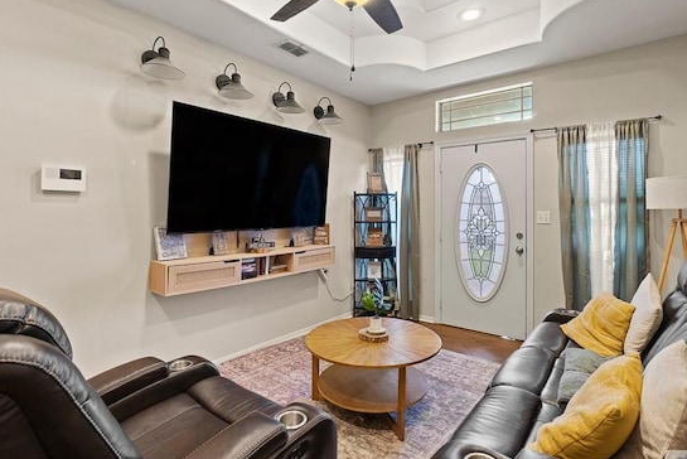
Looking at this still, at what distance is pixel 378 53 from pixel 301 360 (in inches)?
122

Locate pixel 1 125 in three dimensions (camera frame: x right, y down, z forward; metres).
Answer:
(-2.05, -0.63, 2.26)

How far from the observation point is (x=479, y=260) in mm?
4163

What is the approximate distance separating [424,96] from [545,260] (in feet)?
7.91

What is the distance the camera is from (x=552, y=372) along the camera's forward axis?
2000 millimetres

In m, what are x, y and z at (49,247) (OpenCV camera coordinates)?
(-1.91, 0.12, 2.45)

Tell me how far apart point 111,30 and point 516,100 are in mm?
3778

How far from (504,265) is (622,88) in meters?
1.98

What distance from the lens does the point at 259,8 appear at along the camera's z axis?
2843 mm

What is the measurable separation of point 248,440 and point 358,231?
3732 millimetres

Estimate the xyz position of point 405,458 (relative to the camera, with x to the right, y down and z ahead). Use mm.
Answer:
(349, 1277, 2042)

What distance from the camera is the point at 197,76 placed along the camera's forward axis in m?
3.15

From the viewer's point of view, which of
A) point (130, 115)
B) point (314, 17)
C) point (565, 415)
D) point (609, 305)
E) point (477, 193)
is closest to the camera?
point (565, 415)

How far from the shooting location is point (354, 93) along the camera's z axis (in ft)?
15.0

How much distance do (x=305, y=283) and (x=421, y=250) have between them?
1524 millimetres

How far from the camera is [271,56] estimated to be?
346cm

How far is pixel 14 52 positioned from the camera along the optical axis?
228 centimetres

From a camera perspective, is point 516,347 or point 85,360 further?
point 516,347

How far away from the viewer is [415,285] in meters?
4.59

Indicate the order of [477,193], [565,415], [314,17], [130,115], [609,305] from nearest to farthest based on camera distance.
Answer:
[565,415] < [609,305] < [130,115] < [314,17] < [477,193]

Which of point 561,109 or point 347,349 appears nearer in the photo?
point 347,349

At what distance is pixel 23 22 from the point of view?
231cm

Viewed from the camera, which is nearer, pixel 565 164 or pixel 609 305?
pixel 609 305
